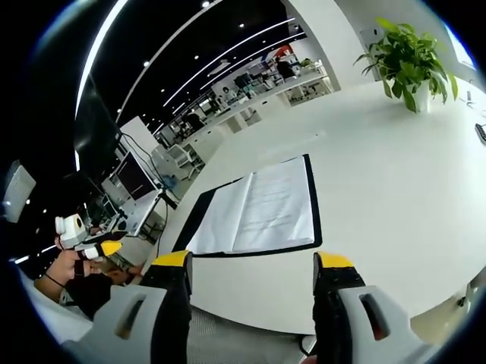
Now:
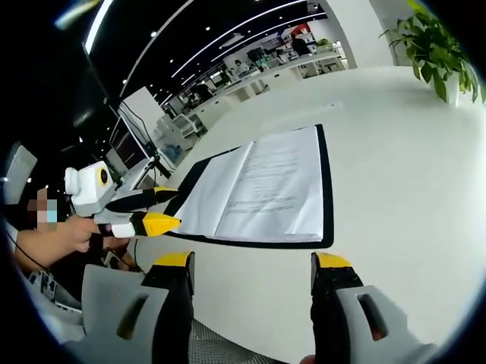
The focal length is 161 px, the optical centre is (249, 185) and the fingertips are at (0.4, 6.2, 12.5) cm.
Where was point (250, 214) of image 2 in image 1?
[258, 231]
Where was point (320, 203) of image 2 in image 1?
[310, 216]
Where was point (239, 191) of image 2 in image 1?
[248, 215]
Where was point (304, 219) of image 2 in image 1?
[299, 229]
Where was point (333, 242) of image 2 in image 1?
[322, 242]
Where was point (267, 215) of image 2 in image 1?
[272, 230]
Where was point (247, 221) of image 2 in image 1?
[257, 236]
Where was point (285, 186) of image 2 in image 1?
[283, 208]
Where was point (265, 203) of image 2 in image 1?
[269, 222]
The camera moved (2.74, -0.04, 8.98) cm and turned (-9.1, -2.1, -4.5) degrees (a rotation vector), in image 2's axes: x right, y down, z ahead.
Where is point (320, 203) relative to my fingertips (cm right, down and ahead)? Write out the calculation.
Match in image 1: (310, 216)
Lens distortion: small
Corrected for the turn = (310, 216) rotated by (9.1, 2.1, 4.5) degrees = (314, 195)
Parallax in y = 195 - 203 = -8 px, too small to triangulate
Depth by eye ≈ 21.2 cm
Right of the camera ≈ 10.0 cm
Down from the camera ≈ 2.6 cm
From the fingertips = (right, down, depth) - fingertips = (10.0, 2.6, 21.2) - (0.4, 6.2, 12.5) = (9.6, -3.6, 8.7) cm
Between the fingers? no
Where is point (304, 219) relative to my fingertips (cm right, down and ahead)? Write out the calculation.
Match in image 1: (299, 229)
Lens distortion: too large to triangulate
Depth by eye ≈ 20.7 cm
Right of the camera ≈ 7.5 cm
Down from the camera ≈ 4.7 cm
From the fingertips = (right, down, depth) - fingertips = (7.5, 4.7, 20.7) - (0.4, 6.2, 12.5) = (7.1, -1.5, 8.2) cm
Between the fingers? no
